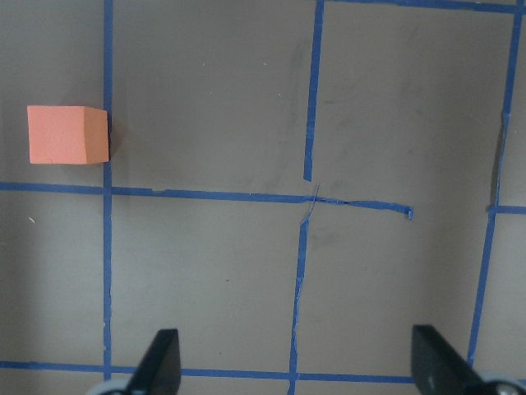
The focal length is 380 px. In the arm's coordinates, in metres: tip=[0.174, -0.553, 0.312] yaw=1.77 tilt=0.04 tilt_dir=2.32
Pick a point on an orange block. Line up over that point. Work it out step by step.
Orange block: at (68, 135)
Where the gripper would land: (268, 223)
Offset right in the picture ≈ -0.212 m
Offset up in the picture ≈ 0.109 m
Picture right, in the arm's axes = (cos(yaw), sin(yaw)) = (cos(1.77), sin(1.77)) = (-0.198, 0.980)
Picture up, in the arm's axes = (-sin(yaw), cos(yaw)) = (-0.980, -0.198)
Move = offset right × picture right + offset up × picture up = -0.212 × (-0.198, 0.980) + 0.109 × (-0.980, -0.198) = (-0.065, -0.229) m
Target = tip + move = (0.174, -0.553) + (-0.065, -0.229) = (0.109, -0.782) m
Length of the move = √((-0.065)² + (-0.229)²) = 0.238 m
Lined up before moving (within 0.02 m)? 0.238 ≥ 0.02, so no
